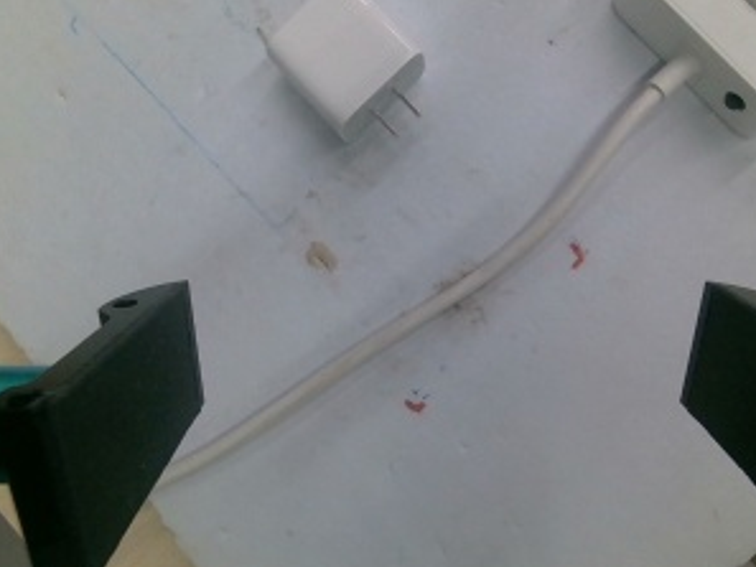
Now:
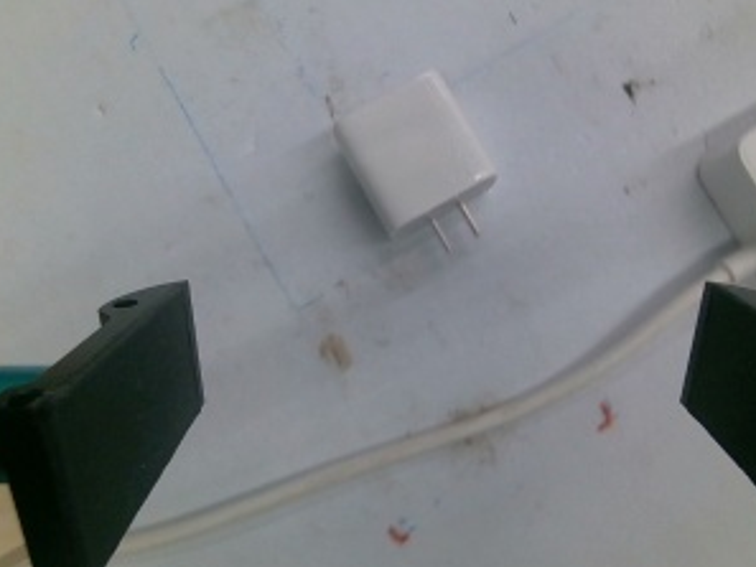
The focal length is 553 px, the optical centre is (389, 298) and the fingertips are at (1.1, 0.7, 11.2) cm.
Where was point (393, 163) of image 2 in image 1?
[326, 68]
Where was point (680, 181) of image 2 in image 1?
[599, 20]
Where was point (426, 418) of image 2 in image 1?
[415, 295]
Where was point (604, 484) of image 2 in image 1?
[589, 315]
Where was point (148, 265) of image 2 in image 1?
[138, 222]
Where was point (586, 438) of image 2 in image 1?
[564, 278]
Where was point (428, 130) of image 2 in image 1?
[350, 29]
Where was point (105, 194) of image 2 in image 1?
[85, 169]
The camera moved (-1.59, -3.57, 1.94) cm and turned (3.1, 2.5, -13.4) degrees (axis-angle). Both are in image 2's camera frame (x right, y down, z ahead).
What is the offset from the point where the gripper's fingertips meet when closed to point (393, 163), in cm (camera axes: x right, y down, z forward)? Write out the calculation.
In image 1: (326, 68)
Lens distortion: small
With the camera's turn undone = (326, 68) rotated by (-3.1, -2.5, 13.4) degrees = (354, 90)
Disparity in y = 90 - 163 = -73 px
Pixels from centre = 90 - 298 = -208 px
Depth = (focal length · move down - pixels from centre · move ahead) / disparity = (553 · (-3.57) - (-208) · 1.94) / (-73) = (-1974.21 - (-403.52)) / (-73) = -1570.69 / (-73) = 21.5 cm
Right of the camera = (x - centre x) · depth / focal length = (393 - 389) · 21.5 / 553 = 0.2 cm
Down from the camera = (y - centre y) · depth / focal length = (163 - 298) · 21.5 / 553 = -5.2 cm
From the fingertips = (right, down, depth) - fingertips = (0.2, -5.2, 21.5) - (1.1, 0.7, 11.2) = (-0.9, -5.9, 10.3) cm
Between the fingers? no
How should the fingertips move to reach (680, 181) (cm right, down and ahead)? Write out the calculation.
In image 1: (599, 20)
Lens distortion: small
With the camera's turn undone = (599, 20) rotated by (-3.1, -2.5, 13.4) degrees = (620, 111)
Disparity in y = 111 - 181 = -70 px
Pixels from centre = 111 - 298 = -187 px
Depth = (focal length · move down - pixels from centre · move ahead) / disparity = (553 · (-3.57) - (-187) · 1.94) / (-70) = (-1974.21 - (-362.78)) / (-70) = -1611.43 / (-70) = 23.0 cm
Right of the camera = (x - centre x) · depth / focal length = (680 - 389) · 23.0 / 553 = 12.1 cm
Down from the camera = (y - centre y) · depth / focal length = (181 - 298) · 23.0 / 553 = -4.9 cm
From the fingertips = (right, down, depth) - fingertips = (12.1, -4.9, 23.0) - (1.1, 0.7, 11.2) = (11.0, -5.6, 11.8) cm
Between the fingers? no
